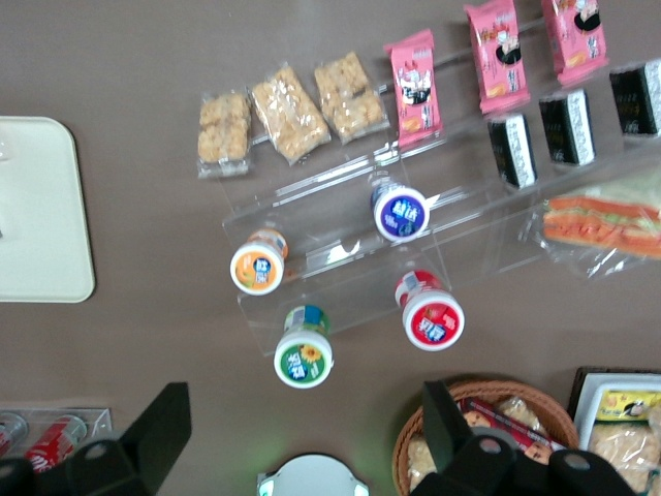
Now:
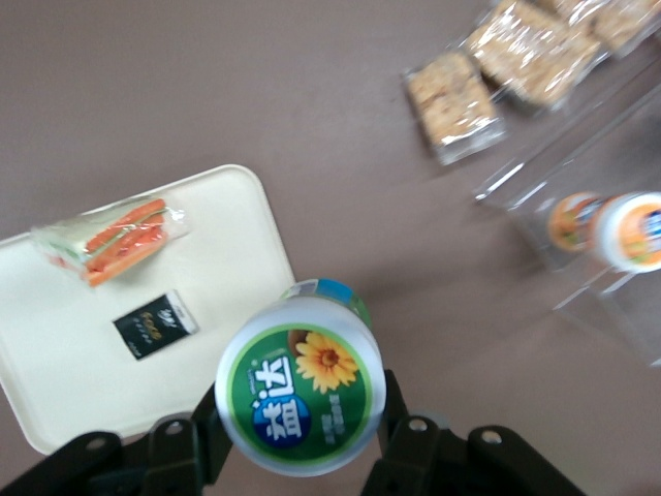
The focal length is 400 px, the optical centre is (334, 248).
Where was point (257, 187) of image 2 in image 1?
[70, 143]
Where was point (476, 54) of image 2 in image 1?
[254, 101]
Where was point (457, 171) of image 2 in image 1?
[228, 181]
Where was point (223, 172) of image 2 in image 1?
[46, 122]
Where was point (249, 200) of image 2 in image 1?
[63, 151]
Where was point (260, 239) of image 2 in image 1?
[66, 183]
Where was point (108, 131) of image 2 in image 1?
out of view
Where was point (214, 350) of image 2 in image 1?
[12, 256]
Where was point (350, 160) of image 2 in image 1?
[150, 147]
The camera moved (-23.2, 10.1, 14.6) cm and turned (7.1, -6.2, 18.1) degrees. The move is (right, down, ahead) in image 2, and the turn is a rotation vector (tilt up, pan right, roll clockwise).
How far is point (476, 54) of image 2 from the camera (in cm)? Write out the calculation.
Match in image 1: (254, 101)
Lens distortion: small
Without the rotation = (254, 101) rotated by (-7.1, 6.2, -18.1) degrees = (268, 180)
Parallax in x = 268 − 476 = -208 px
Pixels from centre = 268 − 334 = -66 px
Depth = (focal length × move right − pixels from centre × move ahead) / parallax = (400 × (-23.2) − (-66) × 14.6) / (-208) = (-9280 − (-963.6)) / (-208) = -8316.4 / (-208) = 40.0 cm
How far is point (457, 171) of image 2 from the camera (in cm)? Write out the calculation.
Match in image 1: (228, 181)
Lens distortion: small
Without the rotation = (228, 181) rotated by (-7.1, 6.2, -18.1) degrees = (266, 260)
Parallax in x = 266 − 457 = -191 px
Pixels from centre = 266 − 334 = -68 px
Depth = (focal length × move right − pixels from centre × move ahead) / parallax = (400 × (-23.2) − (-68) × 14.6) / (-191) = (-9280 − (-992.8)) / (-191) = -8287.2 / (-191) = 43.4 cm
